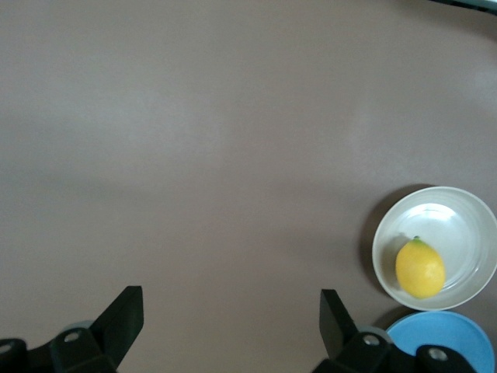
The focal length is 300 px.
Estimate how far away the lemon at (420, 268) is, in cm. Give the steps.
Physical span ≈ 7.3 cm
Endpoints: (402, 288), (437, 252)
Apparent span = √((437 - 402)² + (288 - 252)²) = 50 px
Depth = focal length × physical span / apparent span = 300 × 7.3 / 50 = 43.8 cm
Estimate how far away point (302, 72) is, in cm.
45.4
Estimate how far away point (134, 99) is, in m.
0.460
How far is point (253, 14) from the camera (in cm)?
44.5
